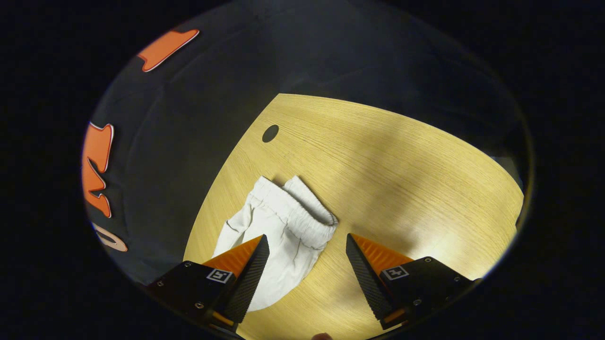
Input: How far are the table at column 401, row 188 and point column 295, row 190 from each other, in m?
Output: 0.154 m
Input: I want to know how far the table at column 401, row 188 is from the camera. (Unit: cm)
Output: 15.9 cm
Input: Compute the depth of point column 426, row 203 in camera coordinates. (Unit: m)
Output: 0.133 m
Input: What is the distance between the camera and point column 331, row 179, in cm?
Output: 22.1 cm
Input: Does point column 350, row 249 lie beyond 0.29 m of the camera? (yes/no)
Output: no
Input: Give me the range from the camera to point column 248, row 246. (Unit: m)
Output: 0.114 m
